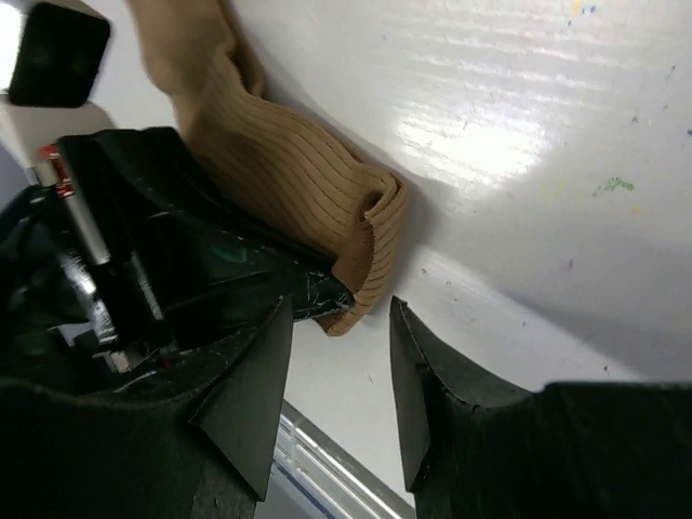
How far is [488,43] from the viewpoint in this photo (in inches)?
5.16

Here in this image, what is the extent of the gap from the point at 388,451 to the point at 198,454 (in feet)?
0.670

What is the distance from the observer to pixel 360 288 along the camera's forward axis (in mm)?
181

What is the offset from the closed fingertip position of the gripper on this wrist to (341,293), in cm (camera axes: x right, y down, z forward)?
(0.0, -0.3, 3.4)

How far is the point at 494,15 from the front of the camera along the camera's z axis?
0.417 feet

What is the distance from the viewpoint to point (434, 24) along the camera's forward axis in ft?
0.460

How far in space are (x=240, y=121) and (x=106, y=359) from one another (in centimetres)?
12.0

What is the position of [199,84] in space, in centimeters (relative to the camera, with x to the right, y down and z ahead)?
(-8.1, -9.0, 22.0)

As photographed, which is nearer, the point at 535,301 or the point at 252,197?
the point at 535,301

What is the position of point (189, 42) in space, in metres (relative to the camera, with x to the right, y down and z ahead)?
(-0.083, -0.108, 0.211)

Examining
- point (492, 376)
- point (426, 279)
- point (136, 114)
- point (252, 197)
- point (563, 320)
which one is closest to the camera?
point (492, 376)

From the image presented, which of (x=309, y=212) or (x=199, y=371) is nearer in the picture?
(x=199, y=371)

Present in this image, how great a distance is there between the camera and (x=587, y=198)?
128mm

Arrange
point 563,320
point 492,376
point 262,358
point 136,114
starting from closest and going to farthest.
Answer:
1. point 492,376
2. point 262,358
3. point 563,320
4. point 136,114

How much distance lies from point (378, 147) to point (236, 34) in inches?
3.86

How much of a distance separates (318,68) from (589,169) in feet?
0.375

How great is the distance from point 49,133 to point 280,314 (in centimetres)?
12.9

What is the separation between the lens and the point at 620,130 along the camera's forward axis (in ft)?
0.383

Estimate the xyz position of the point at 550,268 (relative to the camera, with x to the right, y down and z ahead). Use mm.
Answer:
(67, 4, 144)

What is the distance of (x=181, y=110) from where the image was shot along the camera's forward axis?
23.8 centimetres

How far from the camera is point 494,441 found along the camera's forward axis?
46 millimetres

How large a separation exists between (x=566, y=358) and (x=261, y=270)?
0.408ft

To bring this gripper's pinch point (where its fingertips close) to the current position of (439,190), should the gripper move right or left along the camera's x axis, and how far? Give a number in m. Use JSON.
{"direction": "right", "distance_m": 0.038}

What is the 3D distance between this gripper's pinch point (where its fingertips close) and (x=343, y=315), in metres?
0.039

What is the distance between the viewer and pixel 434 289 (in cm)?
18.0

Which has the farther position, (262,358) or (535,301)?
(535,301)

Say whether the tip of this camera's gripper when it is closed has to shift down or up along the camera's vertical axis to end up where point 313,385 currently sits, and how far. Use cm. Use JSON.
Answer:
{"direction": "down", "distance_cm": 6.5}
